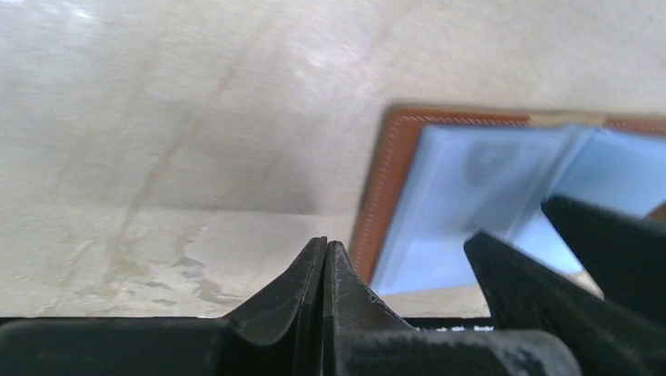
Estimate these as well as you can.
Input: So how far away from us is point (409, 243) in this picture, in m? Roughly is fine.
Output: Looks like 0.18 m.
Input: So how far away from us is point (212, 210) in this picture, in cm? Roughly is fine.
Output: Estimated at 15 cm.
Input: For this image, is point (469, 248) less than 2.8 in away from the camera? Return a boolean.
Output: false
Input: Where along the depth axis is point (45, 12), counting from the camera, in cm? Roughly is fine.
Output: Estimated at 10 cm.
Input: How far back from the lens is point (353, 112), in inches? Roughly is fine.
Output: Estimated at 5 in.
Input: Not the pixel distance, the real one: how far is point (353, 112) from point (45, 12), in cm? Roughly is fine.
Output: Roughly 9 cm in a straight line.
